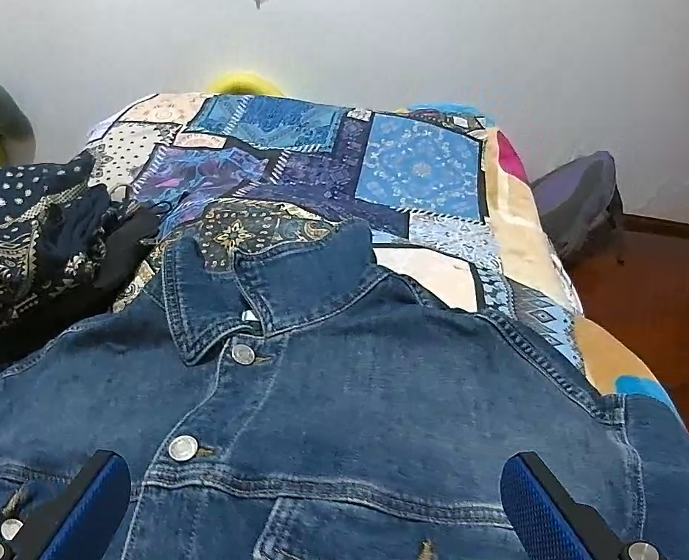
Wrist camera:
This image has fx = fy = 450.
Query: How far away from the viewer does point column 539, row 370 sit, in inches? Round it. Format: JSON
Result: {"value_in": 11}
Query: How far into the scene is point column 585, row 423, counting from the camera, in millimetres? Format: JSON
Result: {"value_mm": 237}
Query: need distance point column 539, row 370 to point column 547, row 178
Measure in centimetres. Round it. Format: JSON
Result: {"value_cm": 133}
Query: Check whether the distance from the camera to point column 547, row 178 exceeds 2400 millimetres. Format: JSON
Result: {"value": false}
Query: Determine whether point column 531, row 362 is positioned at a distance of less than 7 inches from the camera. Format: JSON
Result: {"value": false}
